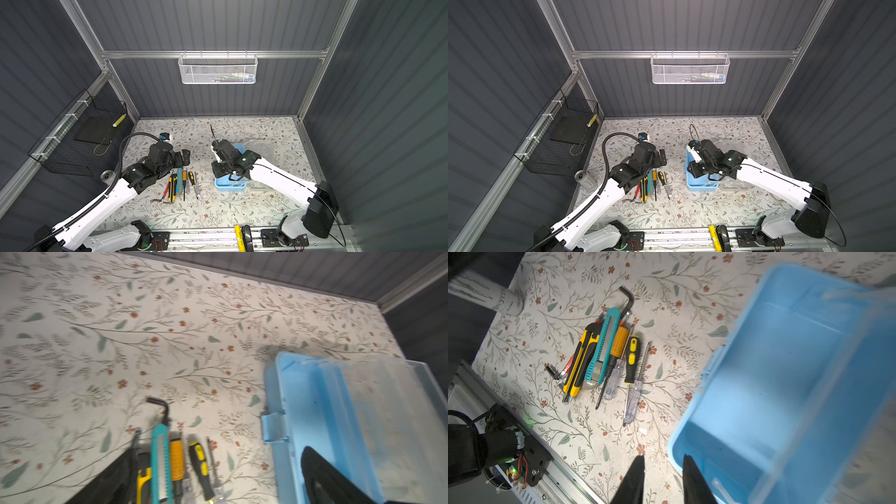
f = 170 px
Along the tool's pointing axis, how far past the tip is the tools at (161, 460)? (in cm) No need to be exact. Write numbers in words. Eleven centimetres.
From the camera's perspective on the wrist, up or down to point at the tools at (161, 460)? Down.
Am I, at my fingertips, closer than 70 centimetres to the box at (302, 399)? Yes.
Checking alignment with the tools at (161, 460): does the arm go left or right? Left.
